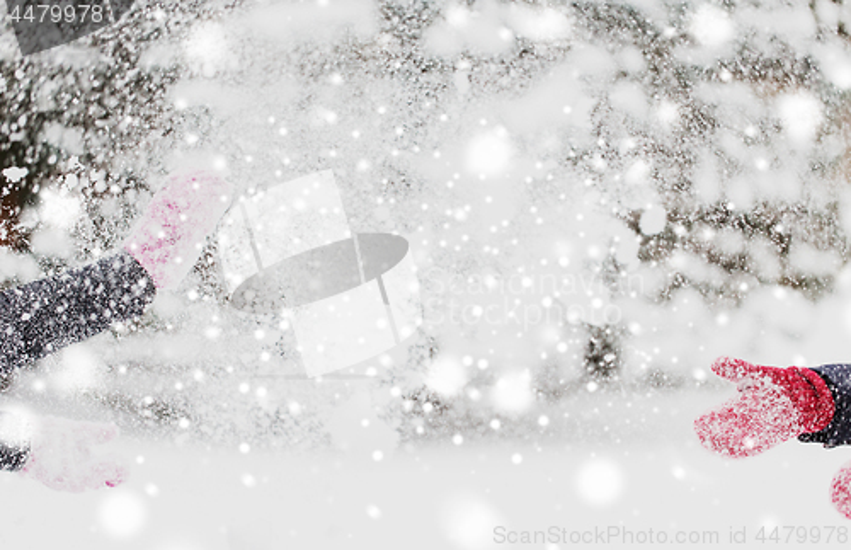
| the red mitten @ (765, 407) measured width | 13.2 cm. |
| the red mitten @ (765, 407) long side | 22.0 cm. |
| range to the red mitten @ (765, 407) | 99.4 cm. |
